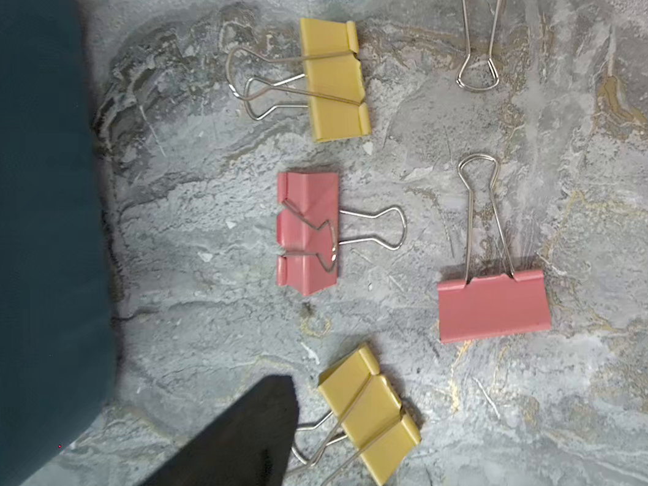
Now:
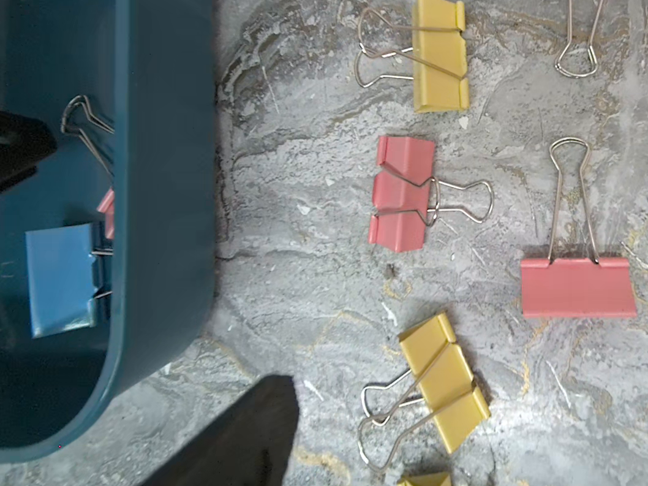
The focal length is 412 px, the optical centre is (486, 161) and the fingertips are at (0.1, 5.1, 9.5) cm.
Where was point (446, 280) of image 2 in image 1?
[366, 312]
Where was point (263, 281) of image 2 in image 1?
[170, 337]
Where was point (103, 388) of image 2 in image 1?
out of view
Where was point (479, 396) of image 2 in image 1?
[409, 422]
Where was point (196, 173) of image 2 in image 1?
[78, 233]
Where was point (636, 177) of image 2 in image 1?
[545, 187]
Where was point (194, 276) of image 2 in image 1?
[90, 345]
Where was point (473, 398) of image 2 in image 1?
[402, 425]
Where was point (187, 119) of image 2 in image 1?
[58, 178]
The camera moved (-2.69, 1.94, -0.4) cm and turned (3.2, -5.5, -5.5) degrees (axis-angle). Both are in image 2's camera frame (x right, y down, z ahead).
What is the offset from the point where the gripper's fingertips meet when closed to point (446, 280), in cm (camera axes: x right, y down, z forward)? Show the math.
In image 1: (366, 312)
Lens distortion: small
Without the rotation = (366, 312) rotated by (-3.2, 5.5, 5.5) degrees = (391, 324)
Parallax in x = 391 − 446 = -55 px
Pixels from centre = 391 − 486 = -95 px
Depth = (focal length × move right − pixels from centre × move ahead) / parallax = (412 × (-2.69) − (-95) × (-0.4)) / (-55) = (-1108.28 − 38) / (-55) = -1146.28 / (-55) = 20.8 cm
Right of the camera ≈ -2.0 cm
Down from the camera ≈ 5.6 cm
Offset = (right, down, depth) − fingertips = (-2.0, 5.6, 20.8) − (0.1, 5.1, 9.5) = (-2.1, 0.5, 11.3) cm
Between the fingers? no
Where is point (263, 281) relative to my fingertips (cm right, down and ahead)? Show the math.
In image 1: (170, 337)
Lens distortion: small
Without the rotation = (170, 337) rotated by (-3.2, 5.5, 5.5) degrees = (207, 324)
Parallax in x = 207 − 263 = -56 px
Pixels from centre = 207 − 486 = -279 px
Depth = (focal length × move right − pixels from centre × move ahead) / parallax = (412 × (-2.69) − (-279) × (-0.4)) / (-56) = (-1108.28 − 111.6) / (-56) = -1219.88 / (-56) = 21.8 cm
Right of the camera ≈ -11.8 cm
Down from the camera ≈ 5.9 cm
Offset = (right, down, depth) − fingertips = (-11.8, 5.9, 21.8) − (0.1, 5.1, 9.5) = (-11.9, 0.8, 12.3) cm
Between the fingers? no
